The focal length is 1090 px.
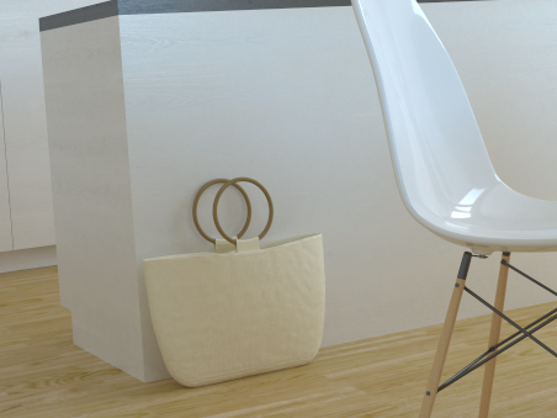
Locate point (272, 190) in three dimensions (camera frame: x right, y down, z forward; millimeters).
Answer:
(-16, -49, 2867)

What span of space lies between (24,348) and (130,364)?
49 cm

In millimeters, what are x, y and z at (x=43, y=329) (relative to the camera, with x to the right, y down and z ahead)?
(-727, 375, 3353)

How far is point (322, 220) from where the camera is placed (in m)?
2.95

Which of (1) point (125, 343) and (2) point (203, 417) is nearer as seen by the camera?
(2) point (203, 417)

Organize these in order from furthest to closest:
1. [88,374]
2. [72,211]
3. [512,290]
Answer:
[512,290] → [72,211] → [88,374]

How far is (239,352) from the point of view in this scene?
8.82ft

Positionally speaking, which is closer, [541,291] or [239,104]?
[239,104]

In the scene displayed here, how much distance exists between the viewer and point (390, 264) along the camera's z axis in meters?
3.08

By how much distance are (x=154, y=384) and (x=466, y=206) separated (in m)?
1.05

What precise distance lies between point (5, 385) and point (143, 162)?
2.22 ft

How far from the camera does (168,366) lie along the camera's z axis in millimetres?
2630

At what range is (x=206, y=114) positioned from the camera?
2.75 metres

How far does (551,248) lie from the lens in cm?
169

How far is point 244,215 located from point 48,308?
3.71 feet

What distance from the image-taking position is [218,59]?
2755 mm

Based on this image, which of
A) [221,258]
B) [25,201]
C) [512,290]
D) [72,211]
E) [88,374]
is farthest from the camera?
[25,201]

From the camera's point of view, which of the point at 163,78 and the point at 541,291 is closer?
the point at 163,78

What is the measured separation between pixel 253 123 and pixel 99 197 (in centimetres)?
45

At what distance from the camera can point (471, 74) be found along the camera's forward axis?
318 cm

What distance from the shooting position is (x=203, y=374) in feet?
8.69

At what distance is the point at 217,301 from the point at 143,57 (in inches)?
24.5

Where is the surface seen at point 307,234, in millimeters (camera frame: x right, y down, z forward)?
(74, 67, 2869)
